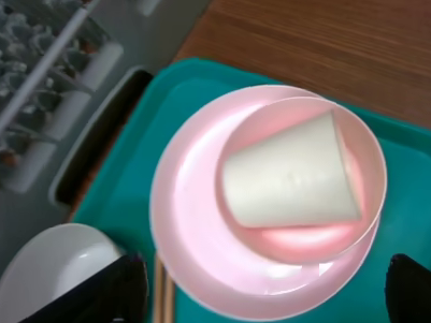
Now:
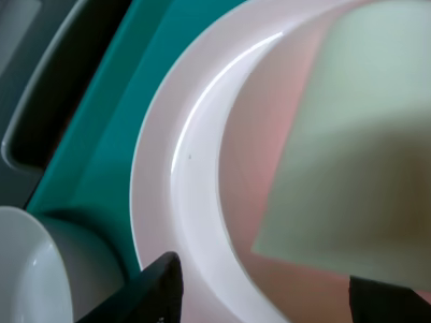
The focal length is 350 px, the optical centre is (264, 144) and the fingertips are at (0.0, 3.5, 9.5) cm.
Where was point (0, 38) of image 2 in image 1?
[63, 118]
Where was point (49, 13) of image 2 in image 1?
[94, 101]
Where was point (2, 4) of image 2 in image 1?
[67, 98]
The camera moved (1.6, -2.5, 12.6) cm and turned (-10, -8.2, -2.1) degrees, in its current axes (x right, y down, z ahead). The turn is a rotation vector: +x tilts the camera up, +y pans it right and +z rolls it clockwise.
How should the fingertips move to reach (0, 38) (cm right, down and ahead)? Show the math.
Match in image 1: (63, 118)
Lens distortion: small
Without the rotation = (63, 118) rotated by (10, 8.2, 2.1) degrees = (122, 53)
Disparity in x = 122 - 0 = 122 px
Pixels from centre = 122 - 264 = -142 px
Depth = (focal length * move right - pixels from centre * move ahead) / disparity = (350 * 1.6 - (-142) * 12.6) / 122 = (560 - (-1789.2)) / 122 = 2349.2 / 122 = 19.3 cm
Right of the camera: about -14.8 cm
Down from the camera: about -6.0 cm
From the fingertips = (right, down, depth) - fingertips = (-14.8, -6.0, 19.3) - (0.0, 3.5, 9.5) = (-14.8, -9.5, 9.8) cm
Is that point where the fingertips would close? no
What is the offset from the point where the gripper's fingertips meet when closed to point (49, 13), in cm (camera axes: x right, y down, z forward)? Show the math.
Match in image 1: (94, 101)
Lens distortion: small
Without the rotation = (94, 101) rotated by (10, 8.2, 2.1) degrees = (150, 36)
Disparity in x = 150 - 49 = 101 px
Pixels from centre = 150 - 264 = -114 px
Depth = (focal length * move right - pixels from centre * move ahead) / disparity = (350 * 1.6 - (-114) * 12.6) / 101 = (560 - (-1436.4)) / 101 = 1996.4 / 101 = 19.8 cm
Right of the camera: about -12.3 cm
Down from the camera: about -7.5 cm
From the fingertips = (right, down, depth) - fingertips = (-12.3, -7.5, 19.8) - (0.0, 3.5, 9.5) = (-12.3, -11.0, 10.3) cm
Is that point where the fingertips would close? no
